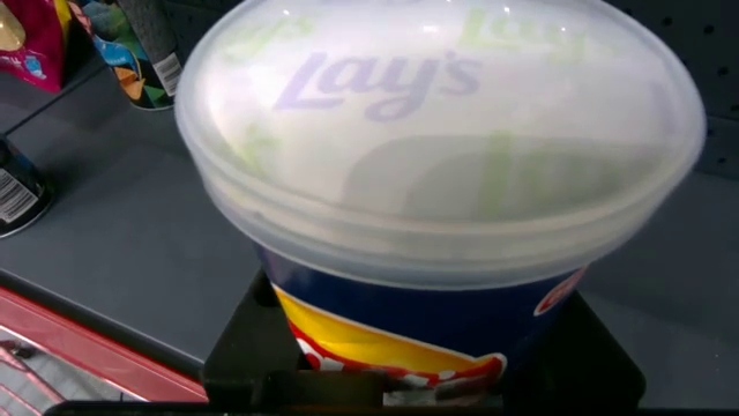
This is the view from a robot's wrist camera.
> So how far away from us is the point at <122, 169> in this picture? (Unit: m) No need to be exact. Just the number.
0.32
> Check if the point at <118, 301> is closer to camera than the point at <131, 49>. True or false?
true
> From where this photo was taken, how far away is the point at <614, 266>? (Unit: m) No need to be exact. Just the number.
0.27
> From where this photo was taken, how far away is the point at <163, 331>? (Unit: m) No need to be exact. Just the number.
0.24
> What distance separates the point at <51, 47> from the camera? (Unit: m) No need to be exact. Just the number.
0.38
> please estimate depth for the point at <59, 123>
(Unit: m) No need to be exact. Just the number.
0.36
